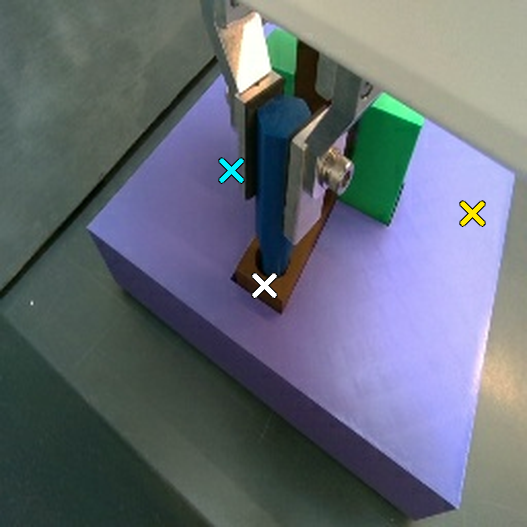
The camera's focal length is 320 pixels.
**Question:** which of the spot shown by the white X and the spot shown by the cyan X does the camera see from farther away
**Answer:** Probably the spot shown by the cyan X.

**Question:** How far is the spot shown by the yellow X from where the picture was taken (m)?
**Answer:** That's 0.202 m.

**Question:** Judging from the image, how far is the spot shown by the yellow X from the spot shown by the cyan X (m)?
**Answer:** Just about 0.158 m.

